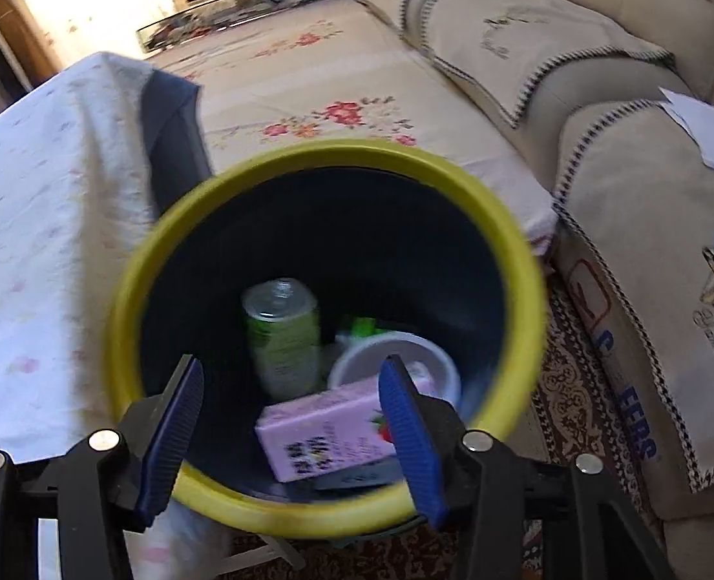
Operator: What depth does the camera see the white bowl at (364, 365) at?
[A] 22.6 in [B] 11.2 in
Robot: B
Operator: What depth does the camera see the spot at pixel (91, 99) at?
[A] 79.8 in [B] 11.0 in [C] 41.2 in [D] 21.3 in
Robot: B
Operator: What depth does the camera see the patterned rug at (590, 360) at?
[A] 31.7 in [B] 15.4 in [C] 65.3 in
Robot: A
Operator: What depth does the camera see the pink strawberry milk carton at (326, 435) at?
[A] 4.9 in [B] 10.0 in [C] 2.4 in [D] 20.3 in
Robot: B
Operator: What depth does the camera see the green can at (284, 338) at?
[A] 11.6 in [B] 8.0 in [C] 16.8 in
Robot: A
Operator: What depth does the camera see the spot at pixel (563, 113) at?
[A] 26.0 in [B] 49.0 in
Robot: A
